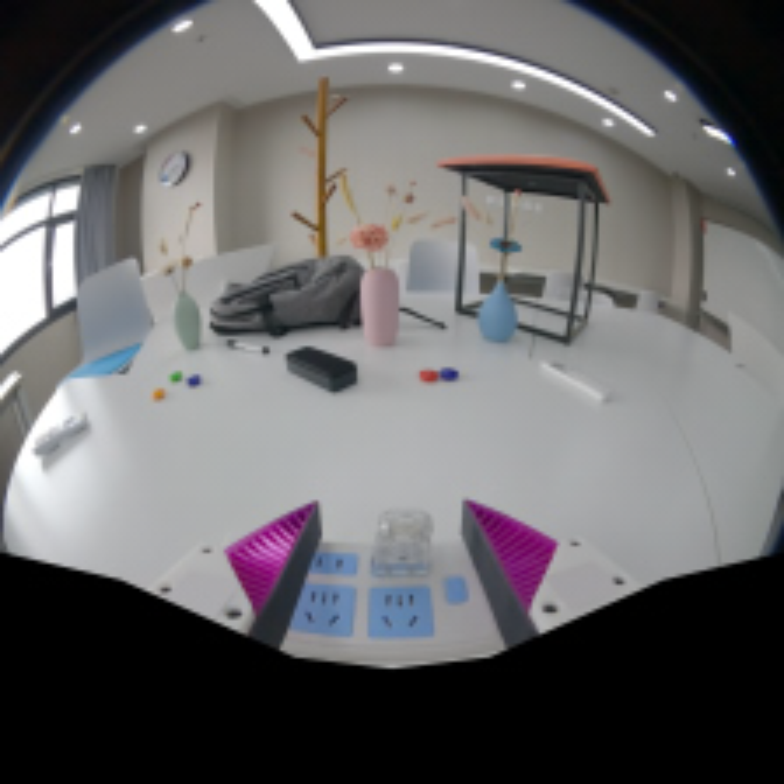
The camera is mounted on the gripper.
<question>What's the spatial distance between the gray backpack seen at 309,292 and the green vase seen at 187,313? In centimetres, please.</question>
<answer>around 31.5 centimetres</answer>
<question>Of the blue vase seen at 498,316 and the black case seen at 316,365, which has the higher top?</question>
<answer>the blue vase</answer>
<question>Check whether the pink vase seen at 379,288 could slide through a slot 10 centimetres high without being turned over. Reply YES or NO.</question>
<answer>NO</answer>
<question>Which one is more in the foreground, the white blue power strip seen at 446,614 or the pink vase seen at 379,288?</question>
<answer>the white blue power strip</answer>
